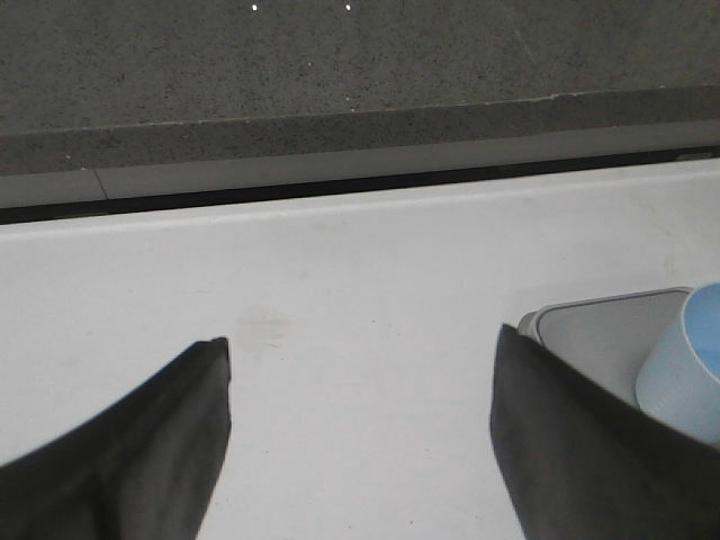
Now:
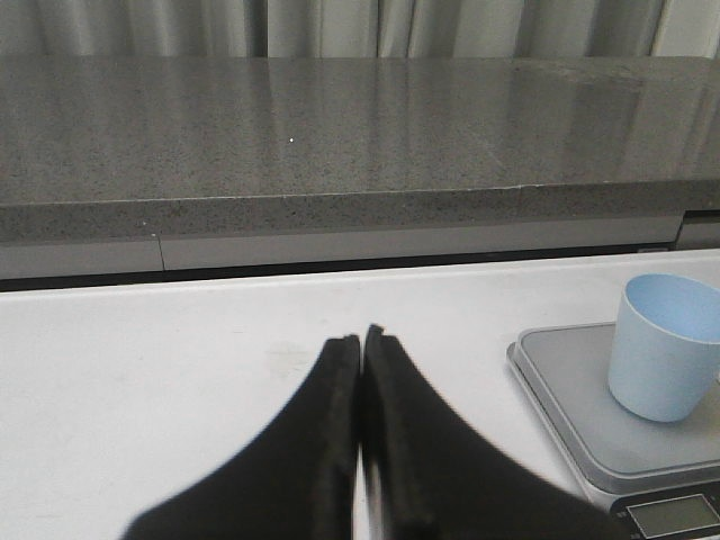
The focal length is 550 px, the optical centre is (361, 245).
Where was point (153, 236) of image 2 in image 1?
[83, 169]
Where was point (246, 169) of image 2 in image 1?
[196, 67]
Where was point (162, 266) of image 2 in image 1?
[104, 195]
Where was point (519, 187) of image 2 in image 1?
[551, 97]
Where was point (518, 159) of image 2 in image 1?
[552, 43]
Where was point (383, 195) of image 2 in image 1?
[376, 114]
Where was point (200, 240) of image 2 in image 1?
[146, 168]
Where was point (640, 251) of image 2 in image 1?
[681, 158]
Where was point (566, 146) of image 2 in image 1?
[615, 19]
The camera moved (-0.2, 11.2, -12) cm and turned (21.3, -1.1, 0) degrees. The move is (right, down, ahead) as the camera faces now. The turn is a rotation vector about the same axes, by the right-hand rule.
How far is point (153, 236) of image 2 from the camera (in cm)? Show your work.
In image 1: (83, 169)
Lens distortion: small
Without the rotation = (83, 169) rotated by (-21.3, 1.1, 0) degrees = (91, 376)
Shift in y = 376 - 236 = 140 px
Pixels from centre = 376 - 245 = 131 px
Depth = (focal length × move down - pixels from centre × move ahead) / shift = (550 × 11.2 - 131 × (-12)) / 140 = (6160 - (-1572)) / 140 = 7732 / 140 = 55.2 cm
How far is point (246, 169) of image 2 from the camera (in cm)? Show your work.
In image 1: (196, 67)
Lens distortion: small
Without the rotation = (196, 67) rotated by (-21.3, 1.1, 0) degrees = (215, 278)
Shift in y = 278 - 169 = 109 px
Pixels from centre = 278 - 245 = 33 px
Depth = (focal length × move down - pixels from centre × move ahead) / shift = (550 × 11.2 - 33 × (-12)) / 109 = (6160 - (-396)) / 109 = 6556 / 109 = 60.1 cm
